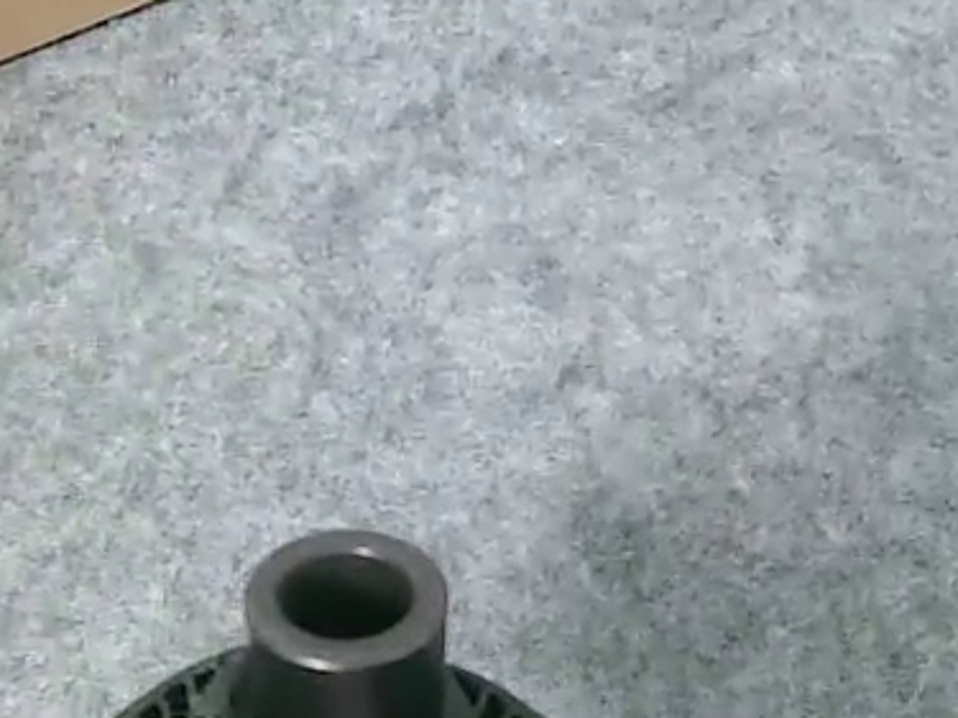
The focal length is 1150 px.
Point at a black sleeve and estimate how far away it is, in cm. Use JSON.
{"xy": [343, 706], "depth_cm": 11.1}
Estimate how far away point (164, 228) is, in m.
0.252
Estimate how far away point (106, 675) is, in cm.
22.1
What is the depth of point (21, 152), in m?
0.262
